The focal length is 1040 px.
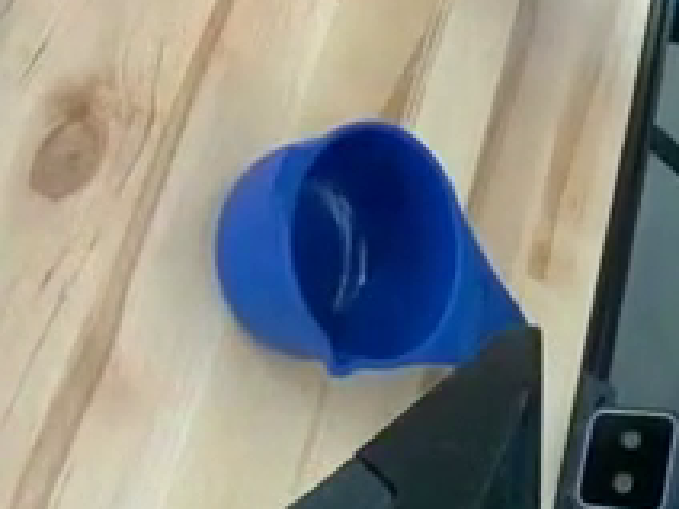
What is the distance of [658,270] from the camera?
203.3cm

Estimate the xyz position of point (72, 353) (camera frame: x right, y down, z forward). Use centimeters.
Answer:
(-7.2, 2.7, 31.4)

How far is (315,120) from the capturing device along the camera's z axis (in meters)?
0.378

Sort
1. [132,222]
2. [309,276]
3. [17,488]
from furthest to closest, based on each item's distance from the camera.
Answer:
[309,276] → [132,222] → [17,488]

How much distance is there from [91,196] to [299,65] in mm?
92

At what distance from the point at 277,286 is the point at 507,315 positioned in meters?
0.101

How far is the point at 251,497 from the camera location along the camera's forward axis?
0.349 m

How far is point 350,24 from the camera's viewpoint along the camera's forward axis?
0.391 metres

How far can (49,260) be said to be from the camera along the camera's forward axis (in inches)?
12.27

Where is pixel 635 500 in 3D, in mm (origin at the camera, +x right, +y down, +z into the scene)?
(123, 103, 420)

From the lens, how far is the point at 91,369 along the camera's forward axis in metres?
0.317

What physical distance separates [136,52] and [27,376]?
0.329 feet

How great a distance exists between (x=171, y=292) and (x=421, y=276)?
0.264ft

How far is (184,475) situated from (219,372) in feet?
0.107

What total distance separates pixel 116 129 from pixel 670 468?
0.255m

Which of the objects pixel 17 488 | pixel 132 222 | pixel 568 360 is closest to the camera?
pixel 17 488

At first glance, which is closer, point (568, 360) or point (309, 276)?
point (309, 276)

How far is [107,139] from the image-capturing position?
0.325 metres

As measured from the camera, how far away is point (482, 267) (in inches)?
14.20

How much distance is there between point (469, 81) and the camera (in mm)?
433

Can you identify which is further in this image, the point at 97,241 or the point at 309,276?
the point at 309,276

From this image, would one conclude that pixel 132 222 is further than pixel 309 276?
No

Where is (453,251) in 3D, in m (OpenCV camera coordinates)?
(0.039, -0.001, 0.352)
